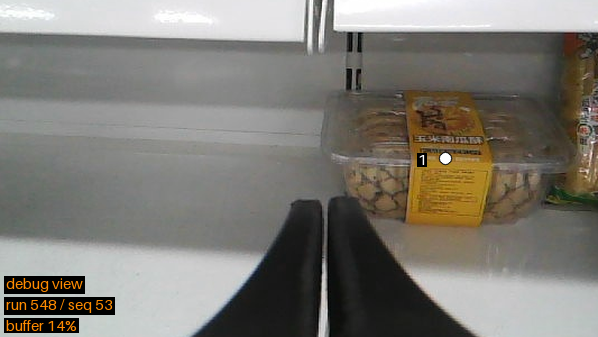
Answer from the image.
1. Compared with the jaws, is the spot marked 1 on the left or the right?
Right
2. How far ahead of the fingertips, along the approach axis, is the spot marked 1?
36.0 centimetres
